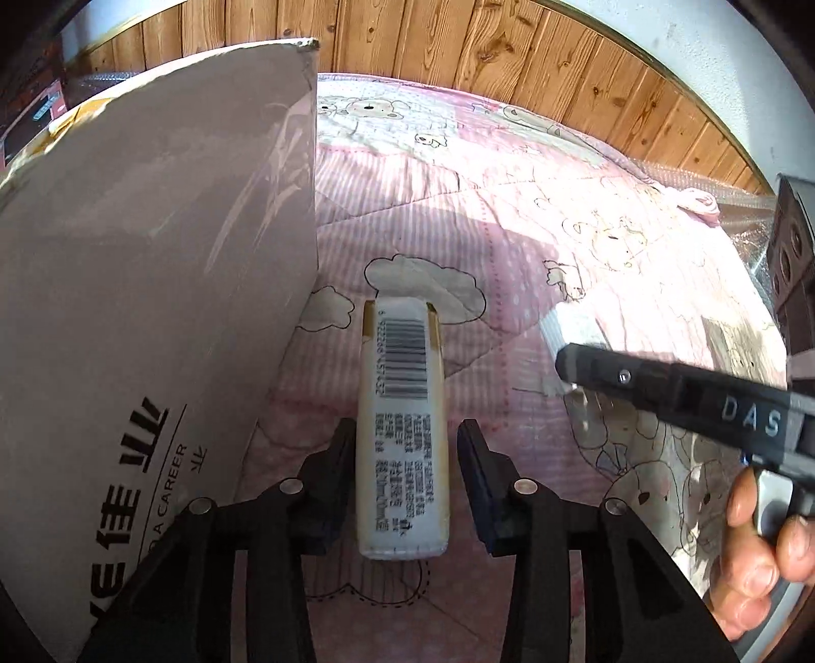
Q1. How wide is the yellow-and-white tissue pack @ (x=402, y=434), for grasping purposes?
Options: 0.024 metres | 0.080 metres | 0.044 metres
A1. 0.024 metres

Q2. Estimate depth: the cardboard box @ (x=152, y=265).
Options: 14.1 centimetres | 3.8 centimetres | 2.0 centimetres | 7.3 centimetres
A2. 3.8 centimetres

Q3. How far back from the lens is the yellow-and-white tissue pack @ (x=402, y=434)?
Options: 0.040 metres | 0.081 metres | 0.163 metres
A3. 0.081 metres

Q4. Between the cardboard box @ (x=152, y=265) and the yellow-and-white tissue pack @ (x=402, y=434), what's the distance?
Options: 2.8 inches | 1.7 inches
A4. 2.8 inches

